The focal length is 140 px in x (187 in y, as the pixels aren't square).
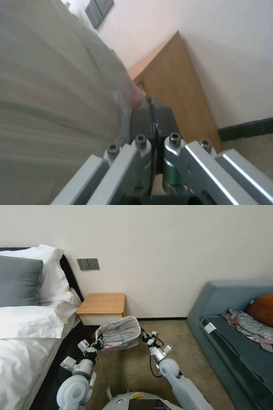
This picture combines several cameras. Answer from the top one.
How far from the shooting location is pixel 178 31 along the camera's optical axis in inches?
22.00

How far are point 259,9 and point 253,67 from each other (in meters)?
0.146

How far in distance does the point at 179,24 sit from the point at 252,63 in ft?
0.928

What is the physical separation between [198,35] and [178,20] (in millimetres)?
89

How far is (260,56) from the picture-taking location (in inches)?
18.60

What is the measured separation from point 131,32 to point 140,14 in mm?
81

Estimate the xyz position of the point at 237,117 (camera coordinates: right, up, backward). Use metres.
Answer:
(0.437, -0.047, -0.592)

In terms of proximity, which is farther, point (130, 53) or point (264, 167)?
point (130, 53)

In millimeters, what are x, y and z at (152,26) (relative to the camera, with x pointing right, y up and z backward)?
(68, 251, -608)

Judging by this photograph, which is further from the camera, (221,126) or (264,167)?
(221,126)

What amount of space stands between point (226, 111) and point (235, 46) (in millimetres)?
218

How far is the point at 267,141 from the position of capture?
526mm

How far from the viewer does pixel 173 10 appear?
540mm

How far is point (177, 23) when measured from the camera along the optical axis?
55.2 centimetres

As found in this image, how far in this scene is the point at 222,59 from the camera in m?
0.530

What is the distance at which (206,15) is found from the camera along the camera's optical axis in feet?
1.624

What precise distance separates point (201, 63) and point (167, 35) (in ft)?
0.549

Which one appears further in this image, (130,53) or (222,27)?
(130,53)

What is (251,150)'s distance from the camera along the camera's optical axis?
1.771 feet

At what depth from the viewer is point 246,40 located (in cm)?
47.1

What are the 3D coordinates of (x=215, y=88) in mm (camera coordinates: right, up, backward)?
(340, 46, -587)
